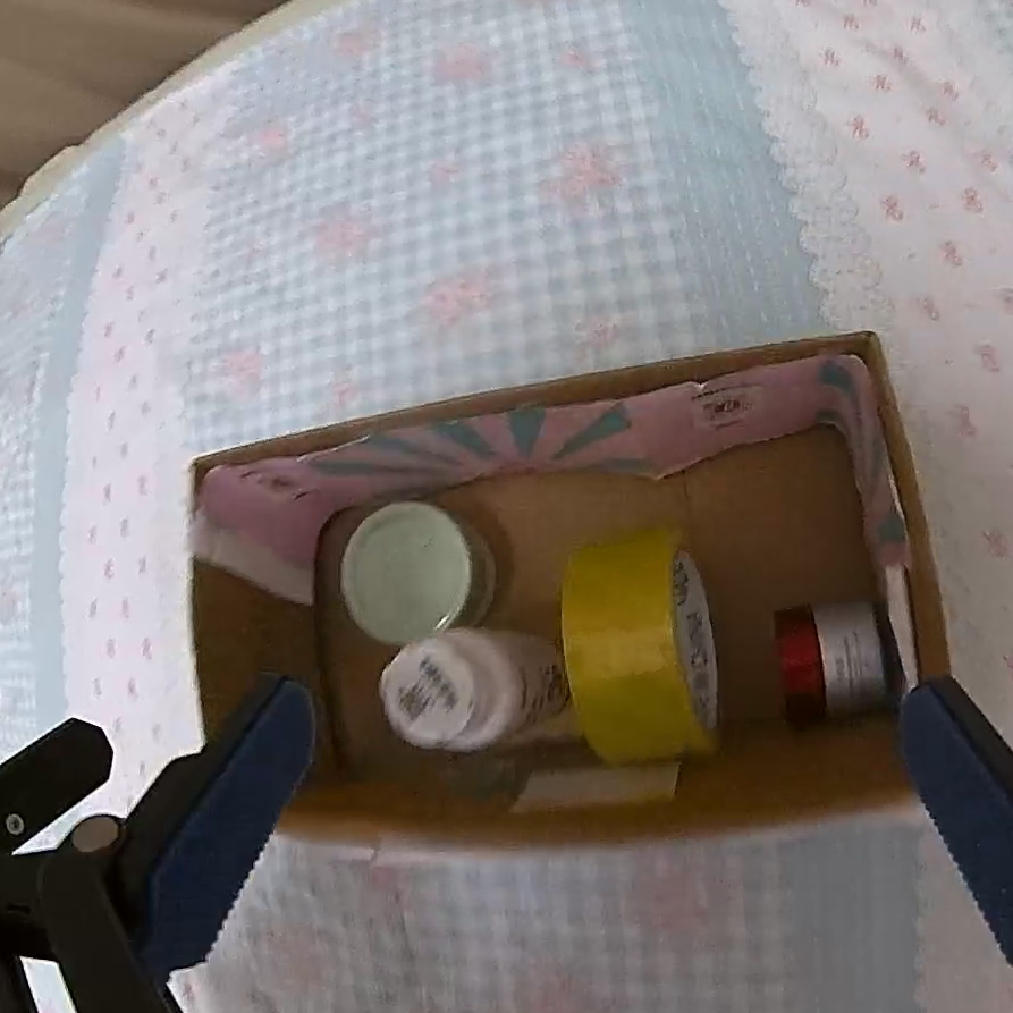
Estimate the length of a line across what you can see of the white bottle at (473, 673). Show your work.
Real span ≈ 4.7 cm
Edges: (469, 628), (481, 752)
Apparent span = √((481 - 469)² + (752 - 628)²) = 125 px
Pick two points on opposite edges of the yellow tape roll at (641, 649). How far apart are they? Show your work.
Real span ≈ 8.8 cm
Edges: (622, 534), (654, 763)
Apparent span = √((654 - 622)² + (763 - 534)²) = 231 px
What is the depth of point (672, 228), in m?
0.348
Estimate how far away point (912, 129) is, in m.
0.323
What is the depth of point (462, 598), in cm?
30.4
